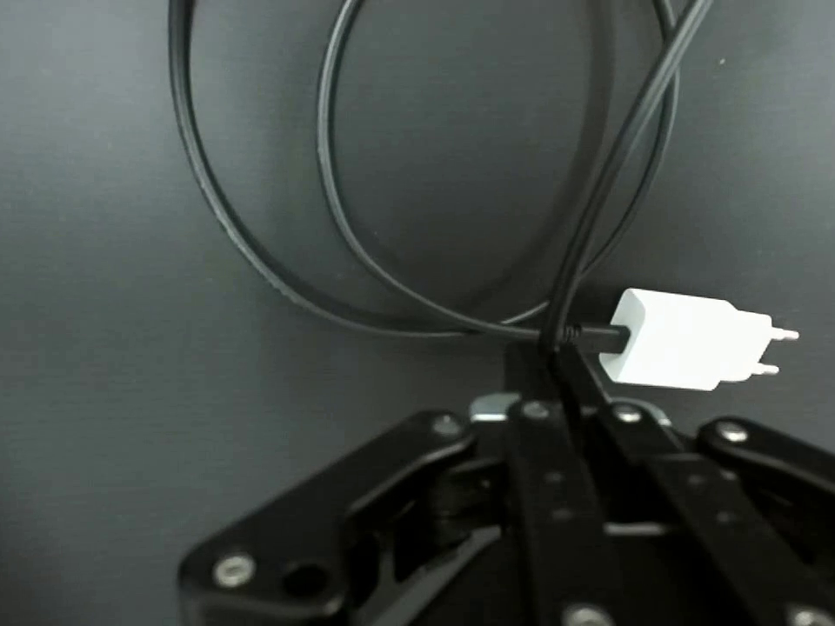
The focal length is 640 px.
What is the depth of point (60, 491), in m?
0.271
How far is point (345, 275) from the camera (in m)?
0.255
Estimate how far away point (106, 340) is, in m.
0.248
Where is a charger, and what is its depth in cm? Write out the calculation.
Pixel: (696, 346)
Edge pixels: (693, 389), (705, 297)
Span in the image = √((705 - 693)² + (389 - 297)²) = 93 px
Physical span ≈ 4.2 cm
Distance from the camera = focal length · physical span / span in the image = 640 · 4.2 / 93 = 28.9 cm
